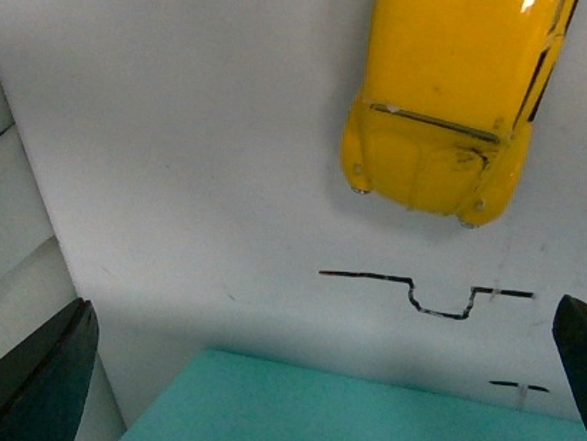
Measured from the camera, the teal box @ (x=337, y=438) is 20.1 centimeters away.
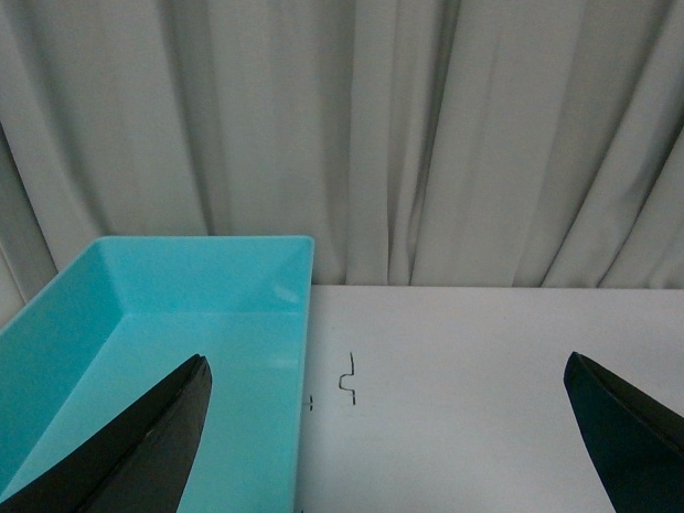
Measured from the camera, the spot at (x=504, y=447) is 37.1 centimeters away.
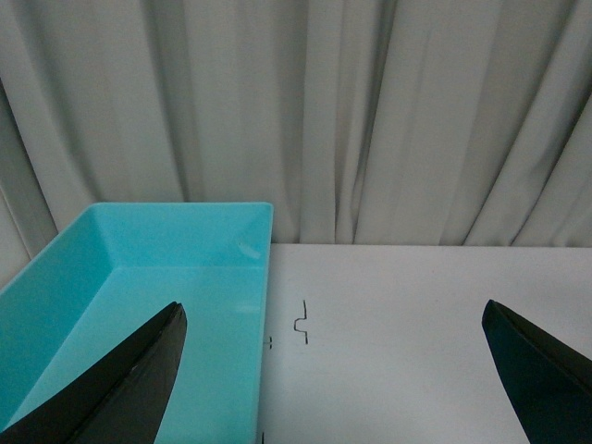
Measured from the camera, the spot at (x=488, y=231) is 57.0 centimeters away.
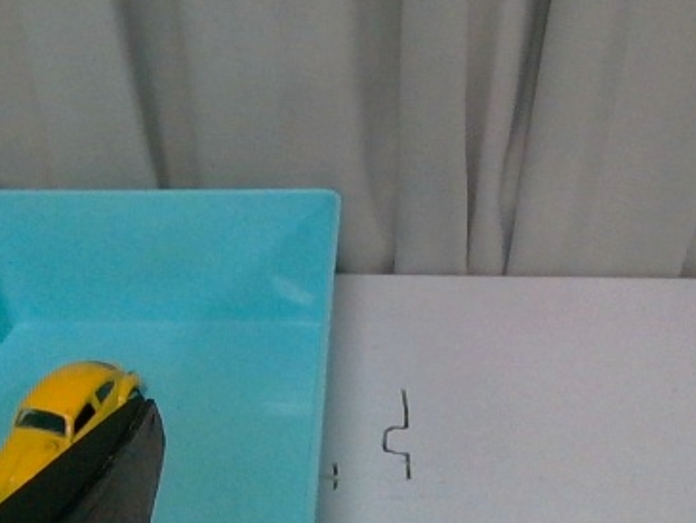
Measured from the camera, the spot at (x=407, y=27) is 45.8 centimeters away.
